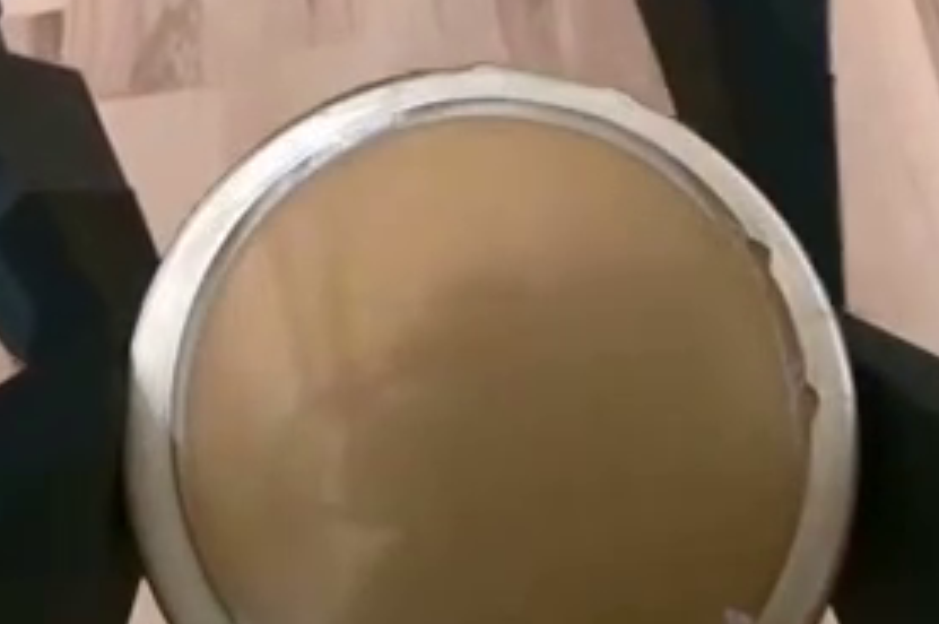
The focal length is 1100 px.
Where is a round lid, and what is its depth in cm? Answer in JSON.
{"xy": [493, 425], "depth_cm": 8.8}
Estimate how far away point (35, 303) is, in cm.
11.8
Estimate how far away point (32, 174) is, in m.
0.121
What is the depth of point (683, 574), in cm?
8.3
